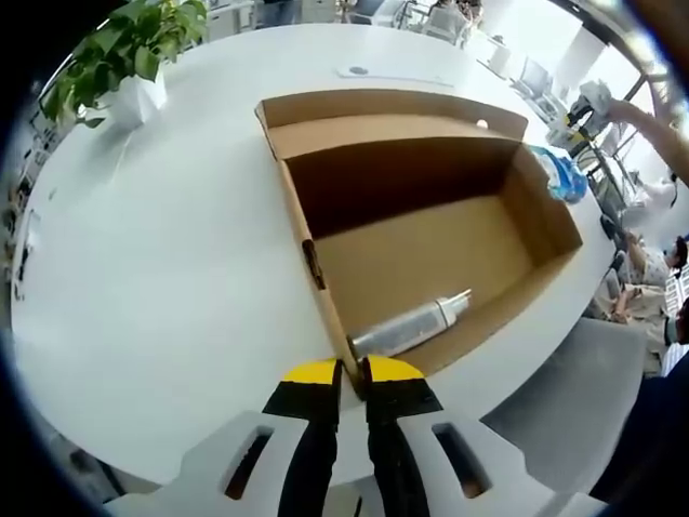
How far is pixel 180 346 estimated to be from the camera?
0.546 ft

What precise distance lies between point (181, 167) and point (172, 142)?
0.080m

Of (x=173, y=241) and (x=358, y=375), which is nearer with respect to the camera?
(x=358, y=375)

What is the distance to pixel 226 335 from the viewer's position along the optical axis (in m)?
0.178

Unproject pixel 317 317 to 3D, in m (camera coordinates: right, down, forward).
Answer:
(-0.024, 0.051, 0.193)

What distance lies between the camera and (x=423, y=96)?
0.891 feet

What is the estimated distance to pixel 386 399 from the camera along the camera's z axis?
70 mm

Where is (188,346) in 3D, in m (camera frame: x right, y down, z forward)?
(-0.149, 0.083, 0.168)

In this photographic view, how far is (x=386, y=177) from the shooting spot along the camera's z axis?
195 mm

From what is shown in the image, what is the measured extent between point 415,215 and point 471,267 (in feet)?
0.274

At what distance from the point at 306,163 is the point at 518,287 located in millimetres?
237

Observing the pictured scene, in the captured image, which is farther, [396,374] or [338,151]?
[338,151]

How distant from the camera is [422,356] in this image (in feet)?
0.451

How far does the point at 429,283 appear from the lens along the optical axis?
0.209 metres

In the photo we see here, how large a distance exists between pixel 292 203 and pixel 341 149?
0.187ft

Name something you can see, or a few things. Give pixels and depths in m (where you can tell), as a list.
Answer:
- round white table (160, 247): 0.196 m
- potted plant (124, 54)
- shoe box (432, 230): 0.230 m
- silver spray bottle (410, 323): 0.169 m

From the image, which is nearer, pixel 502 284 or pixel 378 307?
pixel 378 307

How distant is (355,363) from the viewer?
10.2 centimetres
